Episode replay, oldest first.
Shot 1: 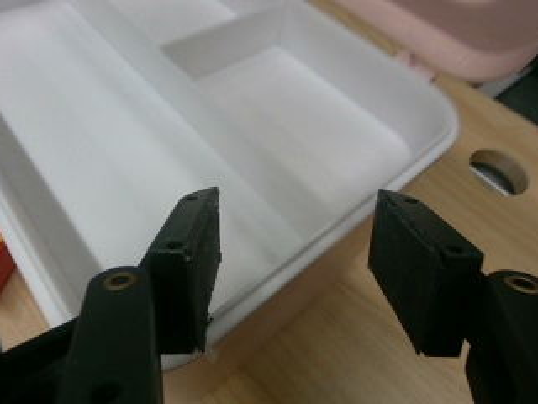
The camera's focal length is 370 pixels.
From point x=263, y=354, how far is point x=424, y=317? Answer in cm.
~15.4 centimeters
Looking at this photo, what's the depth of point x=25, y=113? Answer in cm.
~15.2 centimeters
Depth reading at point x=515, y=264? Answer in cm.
~26.4 centimeters
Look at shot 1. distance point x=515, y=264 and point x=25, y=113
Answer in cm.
~31.2 centimeters
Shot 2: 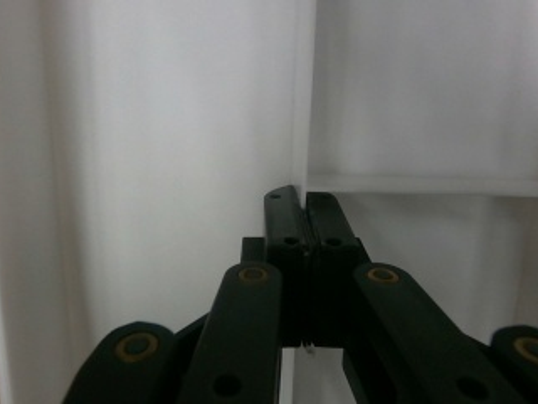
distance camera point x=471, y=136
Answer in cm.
~13.2 centimeters
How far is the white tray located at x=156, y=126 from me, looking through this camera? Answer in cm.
~12.0 centimeters
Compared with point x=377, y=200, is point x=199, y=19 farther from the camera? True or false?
False
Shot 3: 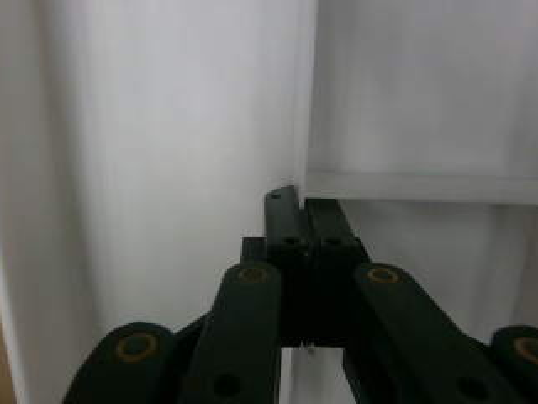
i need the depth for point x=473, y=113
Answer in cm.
~11.6 centimeters
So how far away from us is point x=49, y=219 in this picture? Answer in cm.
~11.7 centimeters
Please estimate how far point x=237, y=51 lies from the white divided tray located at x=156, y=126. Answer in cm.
~3.4 centimeters
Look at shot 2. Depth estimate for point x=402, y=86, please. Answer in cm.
~12.3 centimeters
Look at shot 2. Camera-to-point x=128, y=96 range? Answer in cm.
~11.5 centimeters
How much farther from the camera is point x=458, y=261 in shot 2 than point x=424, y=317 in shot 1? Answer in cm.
7.5 centimeters
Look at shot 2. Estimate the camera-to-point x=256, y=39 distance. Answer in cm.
~11.1 centimeters
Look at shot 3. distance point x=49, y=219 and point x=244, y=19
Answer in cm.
~8.7 centimeters
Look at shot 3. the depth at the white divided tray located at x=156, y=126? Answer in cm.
~11.2 centimeters
